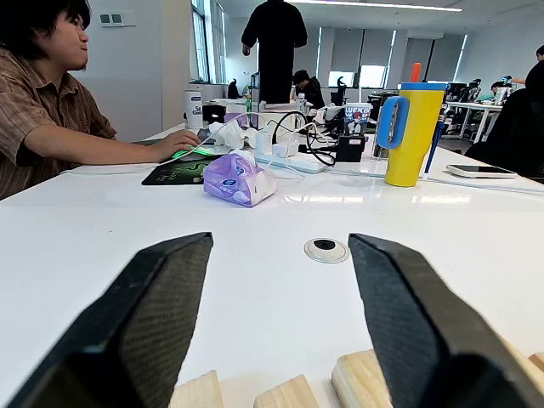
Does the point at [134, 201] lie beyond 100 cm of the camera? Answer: no
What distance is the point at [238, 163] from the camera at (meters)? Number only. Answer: 0.475
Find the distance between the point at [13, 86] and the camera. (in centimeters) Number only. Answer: 60.6
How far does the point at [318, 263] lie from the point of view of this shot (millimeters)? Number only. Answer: 315
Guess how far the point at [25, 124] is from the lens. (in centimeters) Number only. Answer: 58.3
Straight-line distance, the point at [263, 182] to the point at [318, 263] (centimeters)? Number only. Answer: 22.7
